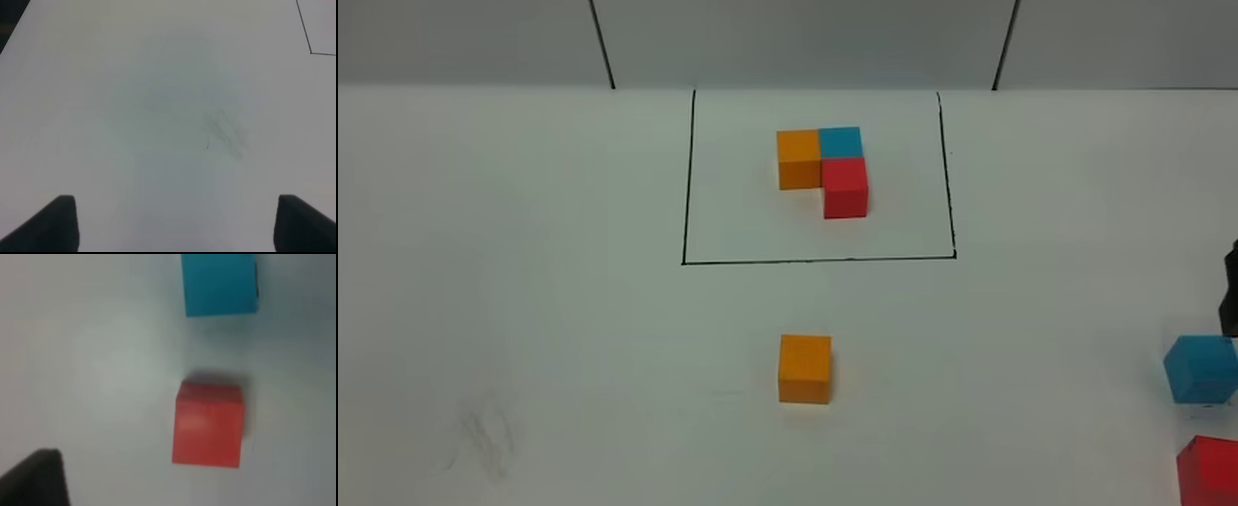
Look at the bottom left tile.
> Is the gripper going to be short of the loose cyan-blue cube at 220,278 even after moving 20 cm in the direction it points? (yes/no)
no
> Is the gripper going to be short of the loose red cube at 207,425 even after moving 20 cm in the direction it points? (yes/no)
no
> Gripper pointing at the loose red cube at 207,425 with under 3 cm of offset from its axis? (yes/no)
no
